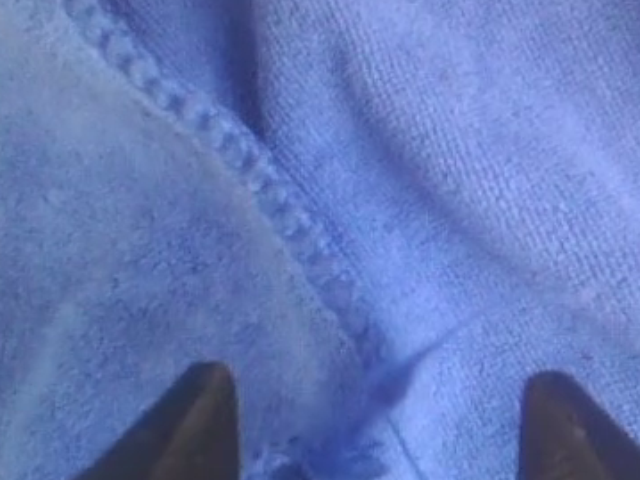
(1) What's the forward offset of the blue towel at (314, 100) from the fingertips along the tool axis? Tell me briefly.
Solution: About 1.9in along the axis.
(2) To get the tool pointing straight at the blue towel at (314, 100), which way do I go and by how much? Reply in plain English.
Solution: Needs 0.4in left and 1.4in up to point at the blue towel at (314, 100).
